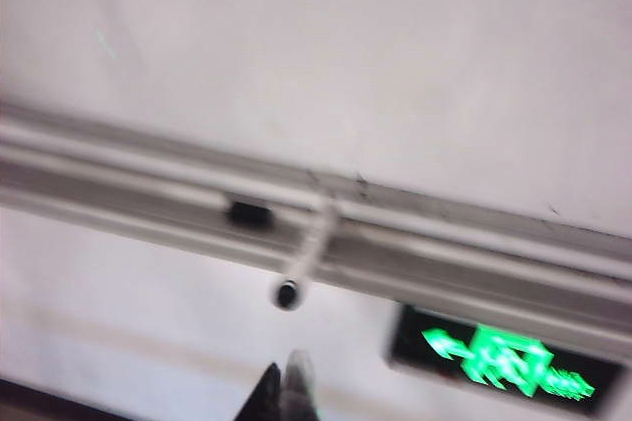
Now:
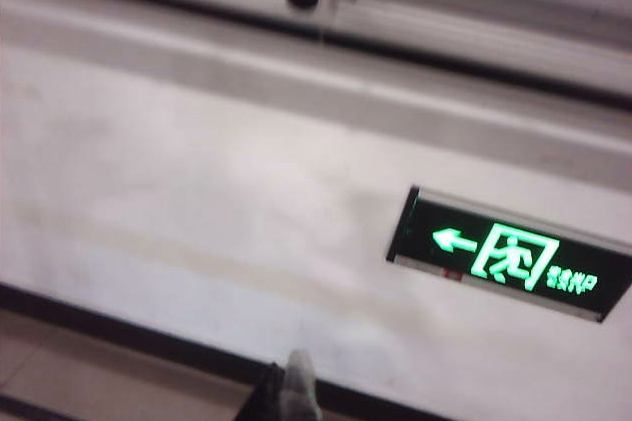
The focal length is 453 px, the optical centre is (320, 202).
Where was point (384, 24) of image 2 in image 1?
[359, 286]
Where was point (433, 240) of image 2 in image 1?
[432, 350]
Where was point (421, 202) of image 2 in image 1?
[418, 315]
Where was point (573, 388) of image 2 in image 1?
out of view
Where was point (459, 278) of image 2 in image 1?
[460, 384]
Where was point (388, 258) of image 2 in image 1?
[389, 365]
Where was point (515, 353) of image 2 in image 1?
out of view
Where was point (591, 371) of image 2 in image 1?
out of view
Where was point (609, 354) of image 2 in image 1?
out of view
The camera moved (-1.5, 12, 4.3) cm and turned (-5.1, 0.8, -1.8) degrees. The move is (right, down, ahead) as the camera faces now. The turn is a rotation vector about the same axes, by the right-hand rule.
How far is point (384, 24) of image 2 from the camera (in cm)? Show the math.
In image 1: (359, 286)
Lens distortion: small
With the camera's turn undone = (359, 286) rotated by (5.1, -0.8, 1.8) degrees = (350, 246)
Parallax in y = 246 - 24 = 222 px
Pixels from centre = 246 - 202 = 44 px
Depth = (focal length * move down - pixels from centre * move ahead) / parallax = (453 * 12 - 44 * 4.3) / 222 = (5436 - 189.2) / 222 = 5246.8 / 222 = 23.6 cm
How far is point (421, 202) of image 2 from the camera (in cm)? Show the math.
In image 1: (418, 315)
Lens distortion: small
With the camera's turn undone = (418, 315) rotated by (5.1, -0.8, 1.8) degrees = (407, 276)
Parallax in y = 276 - 202 = 74 px
Pixels from centre = 276 - 202 = 74 px
Depth = (focal length * move down - pixels from centre * move ahead) / parallax = (453 * 12 - 74 * 4.3) / 74 = (5436 - 318.2) / 74 = 5117.8 / 74 = 69.2 cm
